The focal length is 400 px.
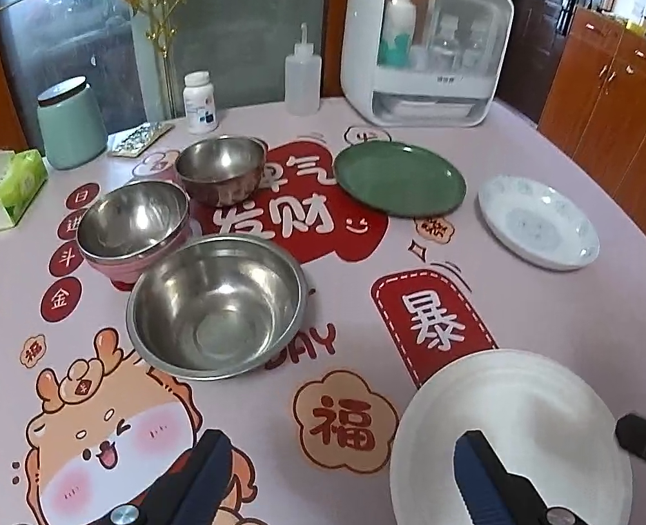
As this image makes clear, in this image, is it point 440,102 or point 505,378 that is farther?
point 440,102

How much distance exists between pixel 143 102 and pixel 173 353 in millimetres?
565

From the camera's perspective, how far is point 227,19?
61.1cm

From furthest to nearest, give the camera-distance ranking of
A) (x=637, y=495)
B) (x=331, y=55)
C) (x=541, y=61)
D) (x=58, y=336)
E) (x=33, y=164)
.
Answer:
1. (x=541, y=61)
2. (x=331, y=55)
3. (x=33, y=164)
4. (x=58, y=336)
5. (x=637, y=495)

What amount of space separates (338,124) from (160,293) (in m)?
0.441

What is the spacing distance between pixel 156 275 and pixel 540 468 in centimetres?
37.5

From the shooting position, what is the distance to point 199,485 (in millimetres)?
79

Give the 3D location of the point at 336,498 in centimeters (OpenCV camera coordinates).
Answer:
(0.9, 16.9, 24.9)

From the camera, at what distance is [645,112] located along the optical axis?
135.2cm

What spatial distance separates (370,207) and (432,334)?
0.631 feet

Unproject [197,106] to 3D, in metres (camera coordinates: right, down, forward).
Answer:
(-0.199, -0.258, 0.583)

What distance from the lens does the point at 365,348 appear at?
343 millimetres

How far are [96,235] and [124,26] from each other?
0.452 meters

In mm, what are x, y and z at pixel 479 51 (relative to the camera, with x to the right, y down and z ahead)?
(263, -382, 588)

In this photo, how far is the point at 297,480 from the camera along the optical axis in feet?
0.848

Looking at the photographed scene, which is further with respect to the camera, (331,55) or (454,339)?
(331,55)

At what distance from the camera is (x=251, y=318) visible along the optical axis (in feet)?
1.176

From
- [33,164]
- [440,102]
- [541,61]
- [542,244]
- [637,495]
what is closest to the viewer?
[637,495]

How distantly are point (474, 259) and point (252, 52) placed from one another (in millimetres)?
558

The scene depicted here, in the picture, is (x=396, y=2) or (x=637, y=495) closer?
(x=637, y=495)

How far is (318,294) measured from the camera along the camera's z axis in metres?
0.384

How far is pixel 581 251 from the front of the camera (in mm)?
443

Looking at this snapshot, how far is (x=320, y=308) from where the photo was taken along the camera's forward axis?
373 millimetres
